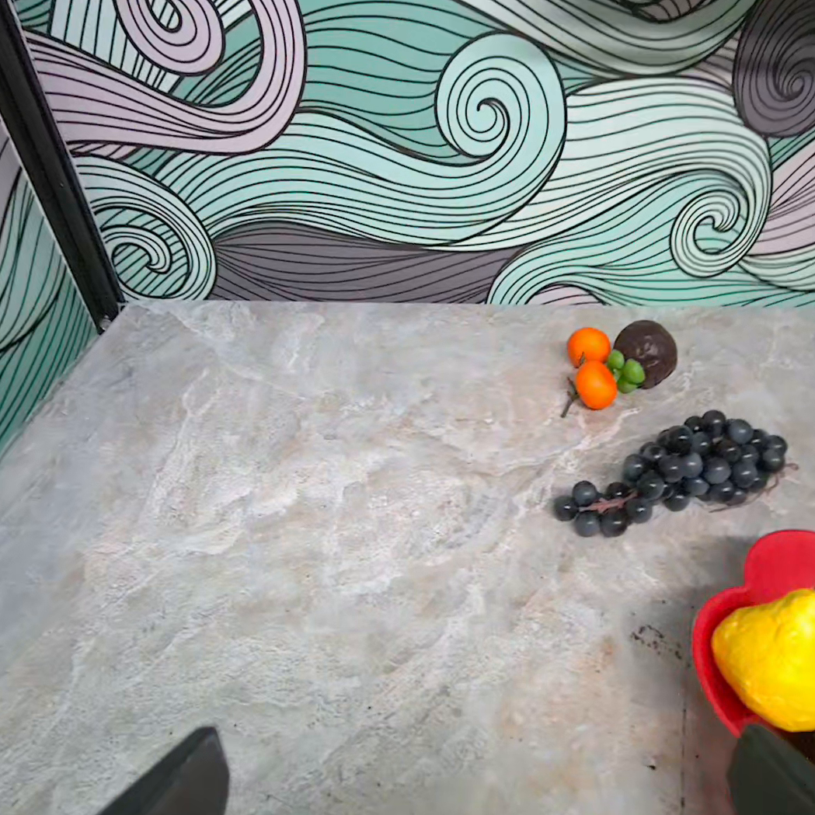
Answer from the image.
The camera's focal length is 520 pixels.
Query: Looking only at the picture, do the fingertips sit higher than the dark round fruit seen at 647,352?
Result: No.
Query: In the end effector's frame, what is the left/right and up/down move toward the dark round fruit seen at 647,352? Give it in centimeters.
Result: Right: 16.5 centimetres and down: 5.7 centimetres.
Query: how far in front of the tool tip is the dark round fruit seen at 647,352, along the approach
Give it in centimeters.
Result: 41.1 centimetres.
